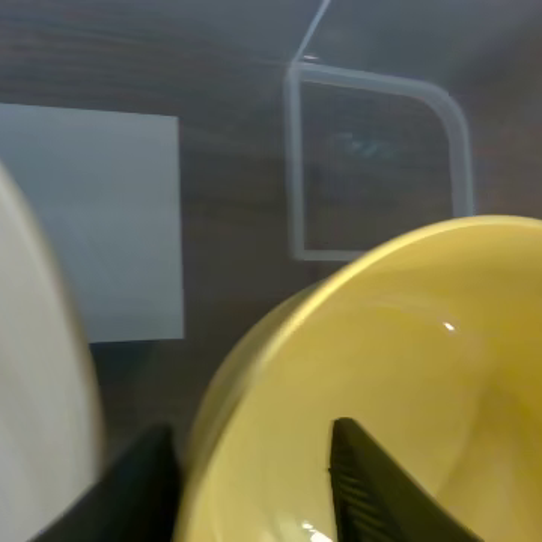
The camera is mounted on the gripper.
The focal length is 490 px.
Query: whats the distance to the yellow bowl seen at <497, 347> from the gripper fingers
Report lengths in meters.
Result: Around 0.071 m
